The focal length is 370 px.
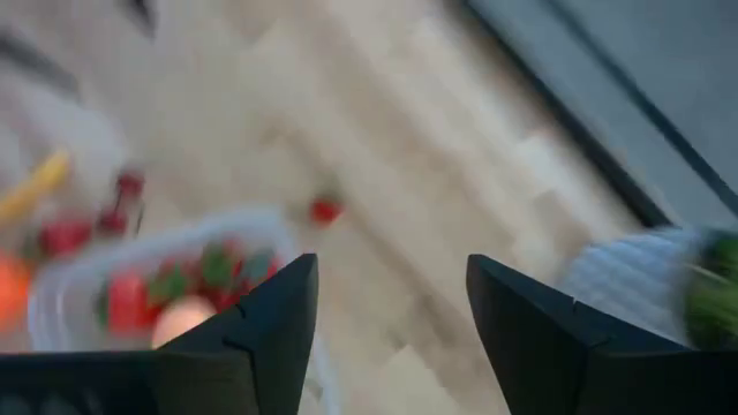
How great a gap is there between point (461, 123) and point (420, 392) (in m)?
0.262

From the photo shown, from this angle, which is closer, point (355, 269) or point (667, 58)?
point (355, 269)

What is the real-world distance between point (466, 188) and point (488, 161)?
0.039 m

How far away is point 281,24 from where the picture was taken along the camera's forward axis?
0.384m

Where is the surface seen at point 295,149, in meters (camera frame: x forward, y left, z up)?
(0.359, 0.068, 0.054)

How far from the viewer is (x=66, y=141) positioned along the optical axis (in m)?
0.329

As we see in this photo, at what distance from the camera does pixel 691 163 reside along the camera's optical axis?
4.939 feet

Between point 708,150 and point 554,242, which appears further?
point 708,150

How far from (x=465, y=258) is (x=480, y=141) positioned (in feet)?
0.405

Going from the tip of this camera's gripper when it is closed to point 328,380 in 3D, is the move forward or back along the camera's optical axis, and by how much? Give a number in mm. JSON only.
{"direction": "forward", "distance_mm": 151}

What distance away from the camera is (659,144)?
4.925 ft

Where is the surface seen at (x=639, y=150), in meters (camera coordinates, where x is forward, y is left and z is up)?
(1.480, -1.079, 0.222)

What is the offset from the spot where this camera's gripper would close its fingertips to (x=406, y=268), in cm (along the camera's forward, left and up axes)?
(24.3, -2.6, -3.9)

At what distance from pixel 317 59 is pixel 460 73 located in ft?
0.500

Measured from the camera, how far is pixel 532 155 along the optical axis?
397 mm

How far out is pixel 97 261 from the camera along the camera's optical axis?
0.250 m

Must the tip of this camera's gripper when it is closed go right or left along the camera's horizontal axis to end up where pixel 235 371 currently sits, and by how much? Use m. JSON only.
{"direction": "left", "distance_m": 0.028}

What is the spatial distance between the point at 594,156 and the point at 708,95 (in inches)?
69.00

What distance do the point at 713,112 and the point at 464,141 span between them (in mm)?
1836

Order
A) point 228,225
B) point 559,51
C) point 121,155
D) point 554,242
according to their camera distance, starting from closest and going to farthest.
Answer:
point 228,225
point 121,155
point 554,242
point 559,51

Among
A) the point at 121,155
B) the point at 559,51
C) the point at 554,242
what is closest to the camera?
the point at 121,155

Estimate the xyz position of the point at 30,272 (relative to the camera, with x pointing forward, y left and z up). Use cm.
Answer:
(29.4, 26.6, -5.2)

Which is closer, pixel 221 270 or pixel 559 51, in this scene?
pixel 221 270

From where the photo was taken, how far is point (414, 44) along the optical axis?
0.403 meters

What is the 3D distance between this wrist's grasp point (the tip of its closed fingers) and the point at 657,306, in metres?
0.237

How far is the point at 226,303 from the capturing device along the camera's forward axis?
289 mm

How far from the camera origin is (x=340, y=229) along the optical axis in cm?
35.0
